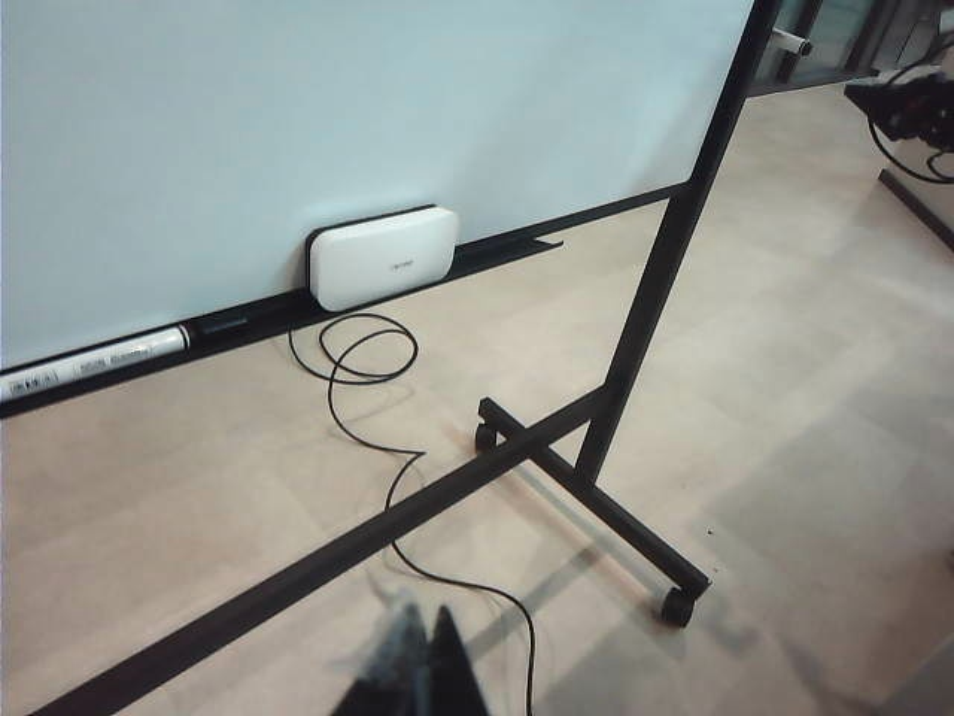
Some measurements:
jaw tips to the whiteboard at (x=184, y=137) forward along the approach axis: 33.4 cm
jaw alignment to the whiteboard: left: 16.8 cm, then up: 0.2 cm
